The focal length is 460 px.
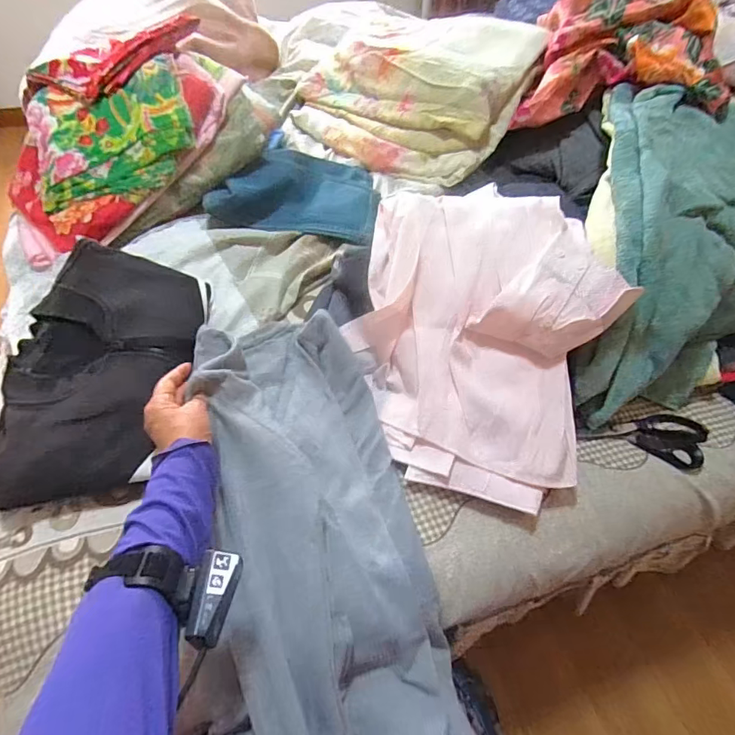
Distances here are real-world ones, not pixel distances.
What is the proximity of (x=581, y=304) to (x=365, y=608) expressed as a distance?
1.399 ft

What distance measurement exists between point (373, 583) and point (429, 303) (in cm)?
34.1

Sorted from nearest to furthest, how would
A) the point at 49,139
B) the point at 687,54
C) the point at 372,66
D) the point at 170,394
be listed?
1. the point at 170,394
2. the point at 687,54
3. the point at 49,139
4. the point at 372,66

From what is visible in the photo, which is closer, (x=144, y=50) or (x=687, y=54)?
(x=687, y=54)

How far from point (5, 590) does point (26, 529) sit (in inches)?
2.44

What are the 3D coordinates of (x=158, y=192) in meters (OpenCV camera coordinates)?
(-0.359, -0.300, 0.794)

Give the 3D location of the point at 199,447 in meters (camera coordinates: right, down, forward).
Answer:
(-0.173, 0.083, 0.477)

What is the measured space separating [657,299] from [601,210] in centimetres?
14.4

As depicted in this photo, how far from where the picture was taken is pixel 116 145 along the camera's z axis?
0.774 m

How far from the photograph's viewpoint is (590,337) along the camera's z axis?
1.853ft

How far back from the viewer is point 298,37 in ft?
4.194

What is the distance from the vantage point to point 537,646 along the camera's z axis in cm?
88.3

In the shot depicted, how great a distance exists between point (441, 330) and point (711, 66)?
22.90 inches

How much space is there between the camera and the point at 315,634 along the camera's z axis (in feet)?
1.497

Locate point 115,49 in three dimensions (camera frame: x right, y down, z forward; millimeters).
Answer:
(-431, -544, 791)

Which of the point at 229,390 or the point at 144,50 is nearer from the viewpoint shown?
the point at 229,390

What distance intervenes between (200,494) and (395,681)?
28.6 cm

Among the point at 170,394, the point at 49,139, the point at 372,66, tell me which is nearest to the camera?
the point at 170,394

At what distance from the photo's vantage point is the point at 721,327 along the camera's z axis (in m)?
0.654

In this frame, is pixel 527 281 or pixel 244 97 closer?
pixel 527 281

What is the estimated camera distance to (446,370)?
586mm

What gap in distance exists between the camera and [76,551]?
19.83 inches

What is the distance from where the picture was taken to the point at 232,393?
0.580 m
